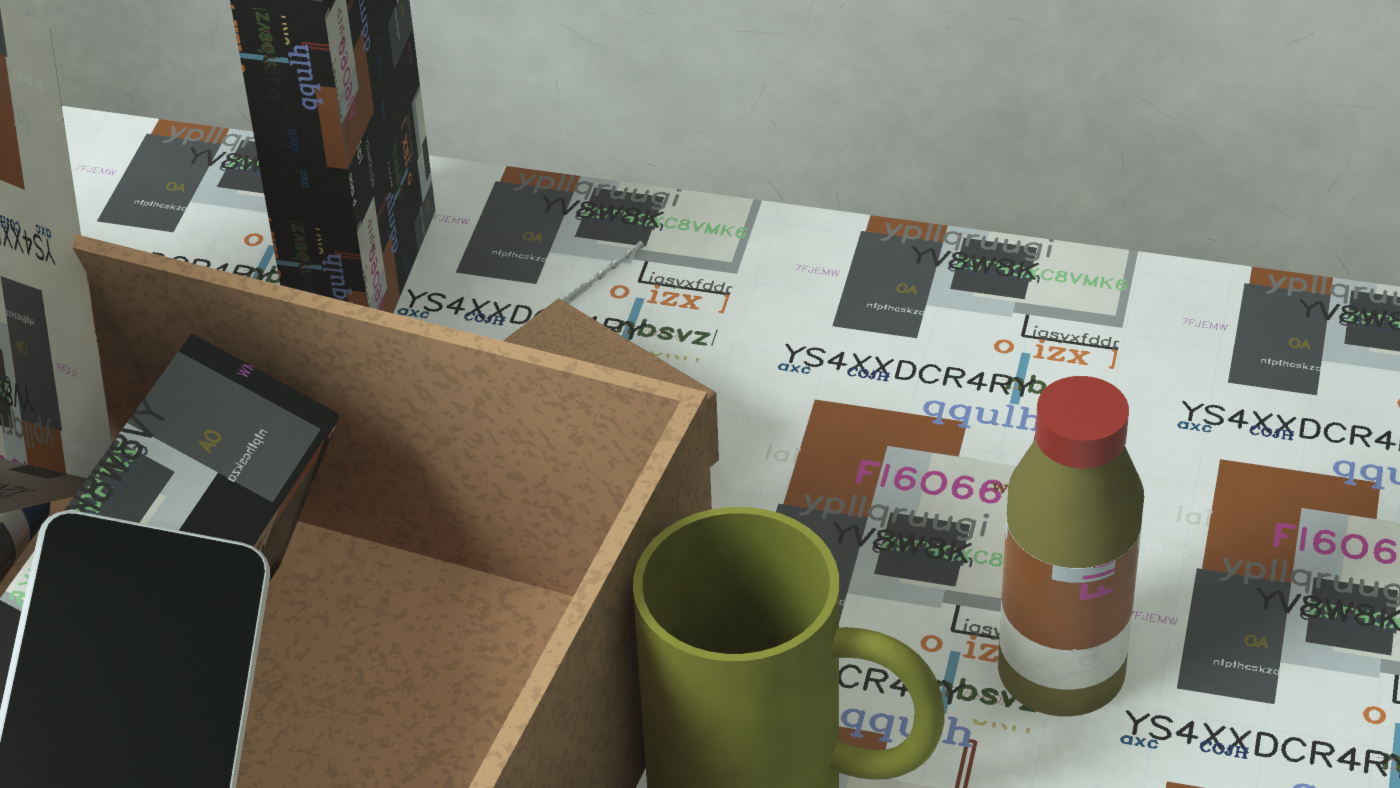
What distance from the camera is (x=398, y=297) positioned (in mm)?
1225

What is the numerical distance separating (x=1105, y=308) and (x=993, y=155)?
1.188 feet

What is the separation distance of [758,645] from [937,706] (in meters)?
0.082

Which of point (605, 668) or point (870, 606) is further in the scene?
point (870, 606)

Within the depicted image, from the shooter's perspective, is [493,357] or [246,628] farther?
[493,357]

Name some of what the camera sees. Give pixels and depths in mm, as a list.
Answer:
- mug [765,694]: 963 mm

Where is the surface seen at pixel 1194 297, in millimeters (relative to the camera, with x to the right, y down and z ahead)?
(199, -39, 1213)

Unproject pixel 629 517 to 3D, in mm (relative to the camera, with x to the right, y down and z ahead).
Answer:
(-23, 40, 974)

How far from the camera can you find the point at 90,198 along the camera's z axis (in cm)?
127.8

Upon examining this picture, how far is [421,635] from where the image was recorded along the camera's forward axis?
1.095 metres

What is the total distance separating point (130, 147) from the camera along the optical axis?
4.269ft

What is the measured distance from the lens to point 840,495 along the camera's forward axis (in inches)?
44.97

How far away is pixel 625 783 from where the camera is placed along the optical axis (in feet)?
3.389

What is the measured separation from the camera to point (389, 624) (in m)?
1.100

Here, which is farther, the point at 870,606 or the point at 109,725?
the point at 870,606

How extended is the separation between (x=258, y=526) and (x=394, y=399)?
81 millimetres

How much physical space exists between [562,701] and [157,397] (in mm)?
190

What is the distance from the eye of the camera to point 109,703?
942mm
